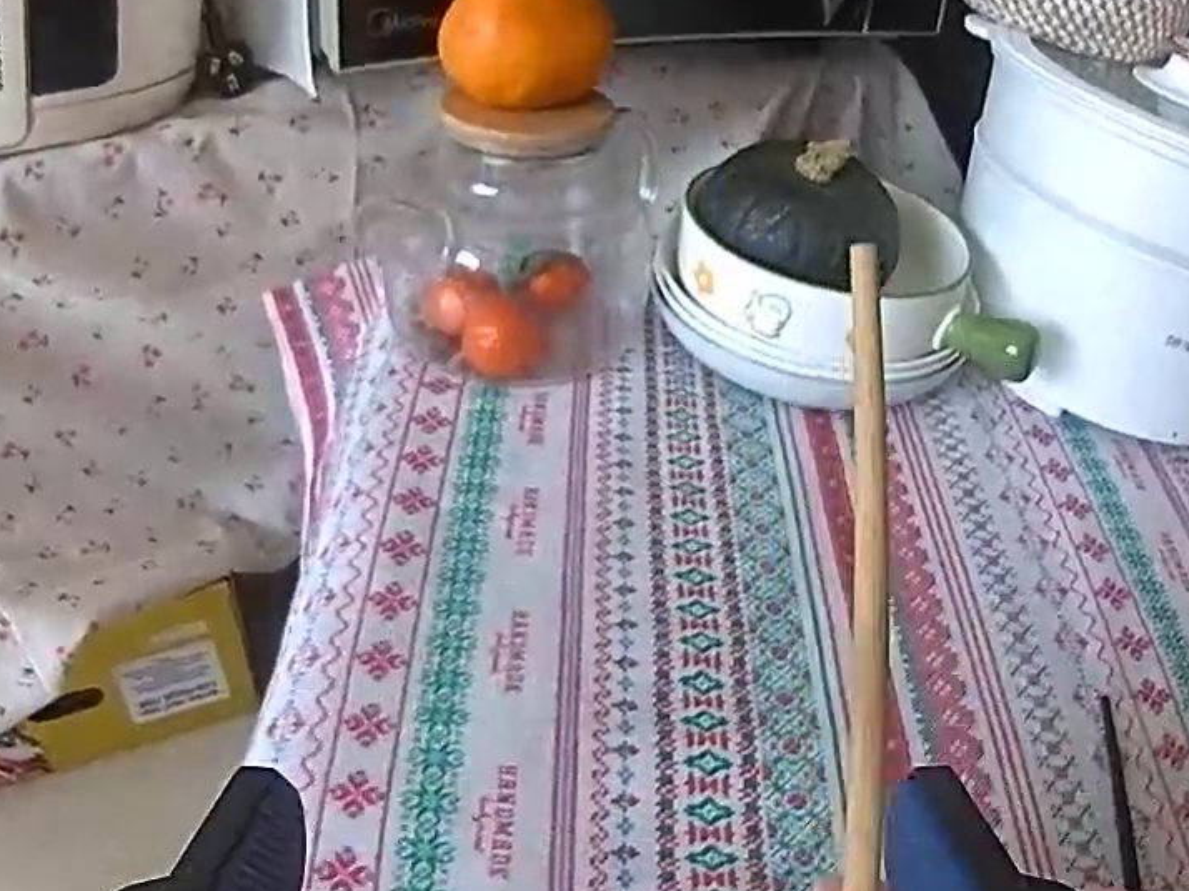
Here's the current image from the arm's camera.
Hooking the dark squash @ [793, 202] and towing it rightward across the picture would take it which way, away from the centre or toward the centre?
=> away from the centre
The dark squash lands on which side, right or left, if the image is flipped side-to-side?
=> left
